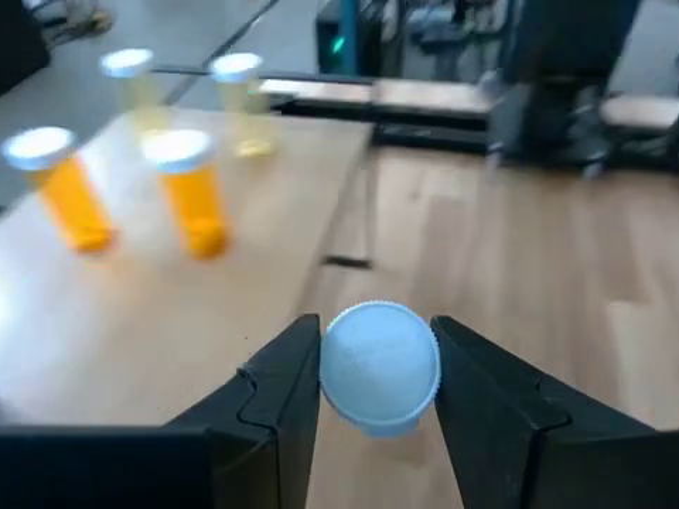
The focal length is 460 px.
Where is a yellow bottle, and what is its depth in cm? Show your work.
Pixel: (37, 150)
Opposite edges: (31, 130), (91, 250)
Span in the image = sqrt((91 - 31)^2 + (250 - 130)^2) = 134 px
Actual span: about 6.5 cm
Distance = focal length * actual span / span in the image = 460 * 6.5 / 134 = 22.3 cm
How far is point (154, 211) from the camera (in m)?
0.266
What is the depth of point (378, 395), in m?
0.089
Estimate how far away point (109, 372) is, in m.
0.192
